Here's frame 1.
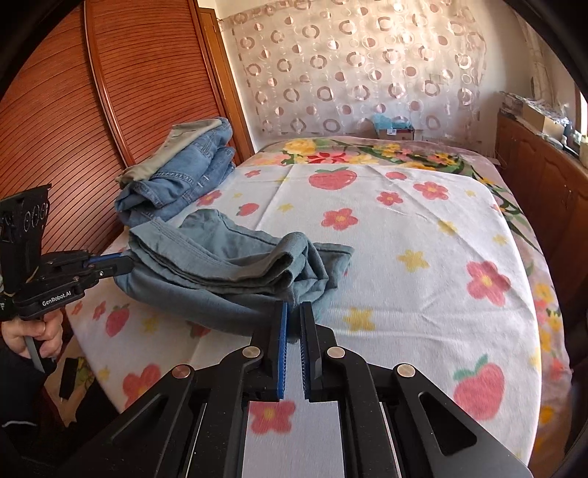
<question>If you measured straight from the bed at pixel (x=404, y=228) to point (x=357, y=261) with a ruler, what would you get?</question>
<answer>76 millimetres.</answer>
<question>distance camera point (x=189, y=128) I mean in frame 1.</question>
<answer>412 millimetres.</answer>
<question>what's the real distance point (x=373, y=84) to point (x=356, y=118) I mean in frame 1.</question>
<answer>374 millimetres.</answer>
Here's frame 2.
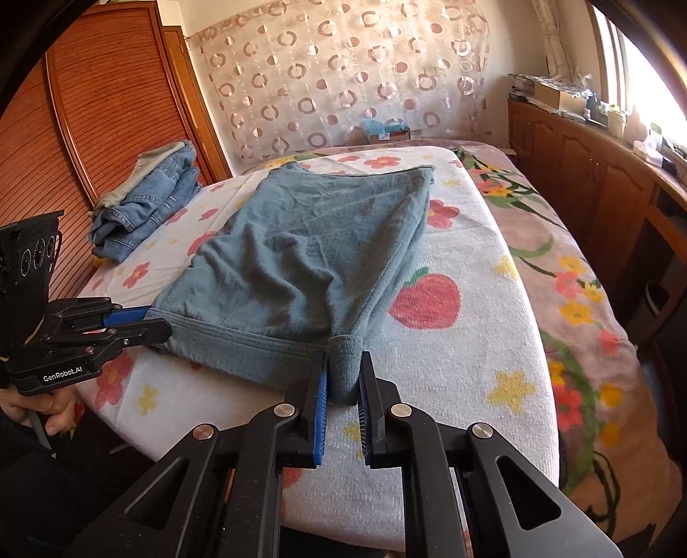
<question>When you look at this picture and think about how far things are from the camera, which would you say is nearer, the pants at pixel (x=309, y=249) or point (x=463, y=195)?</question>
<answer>The pants at pixel (x=309, y=249).</answer>
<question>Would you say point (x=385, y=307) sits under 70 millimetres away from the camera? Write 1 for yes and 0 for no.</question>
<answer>0</answer>
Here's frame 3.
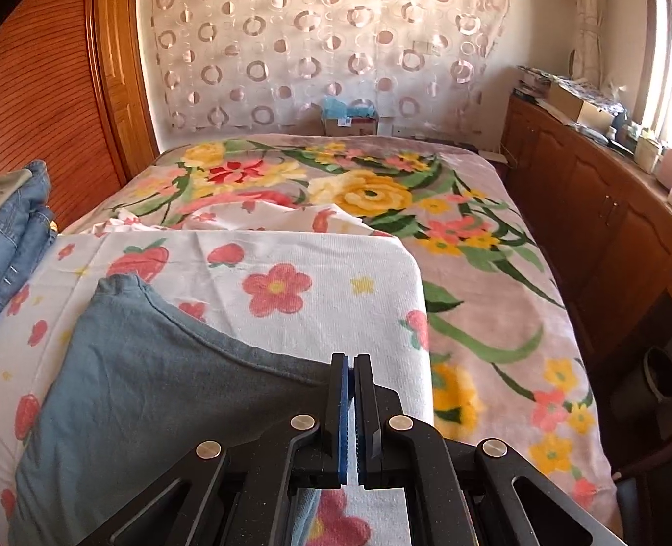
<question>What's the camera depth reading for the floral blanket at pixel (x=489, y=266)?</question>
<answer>627 millimetres.</answer>
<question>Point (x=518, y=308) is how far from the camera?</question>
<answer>538 millimetres.</answer>
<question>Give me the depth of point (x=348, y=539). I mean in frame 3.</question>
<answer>107 millimetres.</answer>
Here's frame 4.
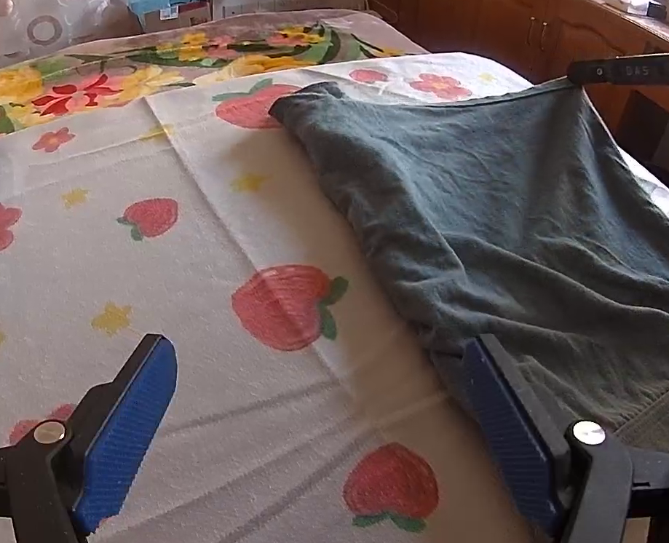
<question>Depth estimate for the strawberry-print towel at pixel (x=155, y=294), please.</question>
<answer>203 millimetres.</answer>
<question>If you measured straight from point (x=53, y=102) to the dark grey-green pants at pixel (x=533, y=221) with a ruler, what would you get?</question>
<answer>1081 millimetres.</answer>
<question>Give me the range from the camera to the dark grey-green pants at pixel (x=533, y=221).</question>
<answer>243 millimetres.</answer>
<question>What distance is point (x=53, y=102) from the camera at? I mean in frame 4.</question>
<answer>877 millimetres.</answer>
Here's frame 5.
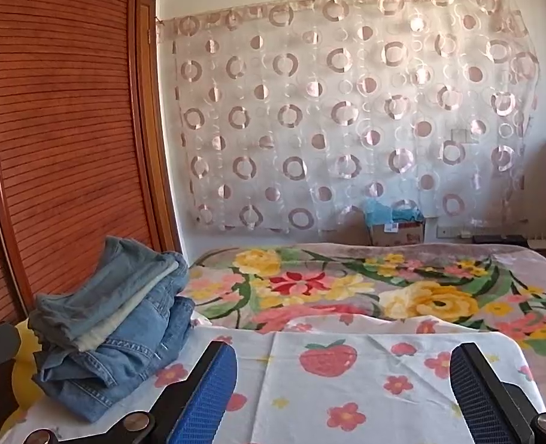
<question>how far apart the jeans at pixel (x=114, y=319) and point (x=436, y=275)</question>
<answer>1102 millimetres.</answer>
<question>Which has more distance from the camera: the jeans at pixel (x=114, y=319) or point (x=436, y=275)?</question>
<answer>Point (x=436, y=275).</answer>
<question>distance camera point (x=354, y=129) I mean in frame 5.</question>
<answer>2063 millimetres.</answer>
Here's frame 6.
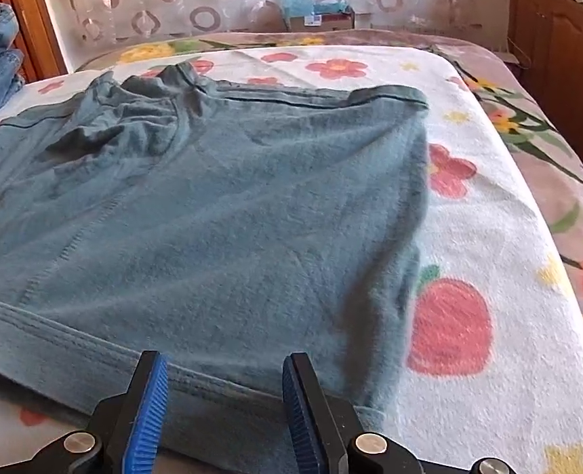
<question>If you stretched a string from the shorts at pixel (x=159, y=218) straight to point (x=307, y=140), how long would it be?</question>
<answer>101 millimetres.</answer>
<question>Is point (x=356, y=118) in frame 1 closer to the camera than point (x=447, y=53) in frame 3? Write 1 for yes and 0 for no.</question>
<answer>0</answer>
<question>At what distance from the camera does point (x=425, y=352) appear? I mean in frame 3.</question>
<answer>188 millimetres.</answer>
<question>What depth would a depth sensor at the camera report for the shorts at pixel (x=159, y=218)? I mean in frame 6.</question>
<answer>199 millimetres.</answer>
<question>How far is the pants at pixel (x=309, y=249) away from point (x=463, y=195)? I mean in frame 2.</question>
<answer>180 millimetres.</answer>
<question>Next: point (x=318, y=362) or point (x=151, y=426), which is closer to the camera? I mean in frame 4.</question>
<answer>Point (x=151, y=426).</answer>
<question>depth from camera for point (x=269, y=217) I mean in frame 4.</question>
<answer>244 millimetres.</answer>
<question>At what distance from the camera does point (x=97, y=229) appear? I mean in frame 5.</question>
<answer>1190 millimetres.</answer>
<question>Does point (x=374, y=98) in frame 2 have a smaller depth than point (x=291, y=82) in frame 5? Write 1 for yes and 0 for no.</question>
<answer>1</answer>
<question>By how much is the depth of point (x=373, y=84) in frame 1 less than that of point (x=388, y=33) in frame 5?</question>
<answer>428 millimetres.</answer>
